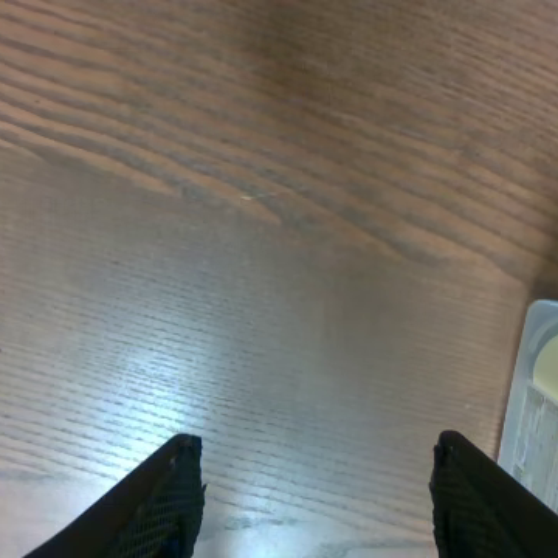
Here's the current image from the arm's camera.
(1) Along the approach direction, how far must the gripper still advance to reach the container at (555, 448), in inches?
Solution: 4.9 in.
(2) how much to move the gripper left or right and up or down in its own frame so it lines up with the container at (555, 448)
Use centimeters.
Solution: 13.1 cm to the right, then 12.2 cm down.
